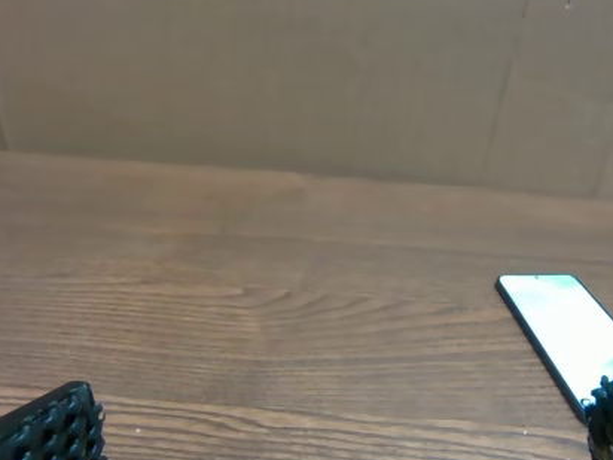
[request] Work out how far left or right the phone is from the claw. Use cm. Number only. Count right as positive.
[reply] 18.5
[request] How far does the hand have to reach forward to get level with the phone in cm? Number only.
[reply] 20.7
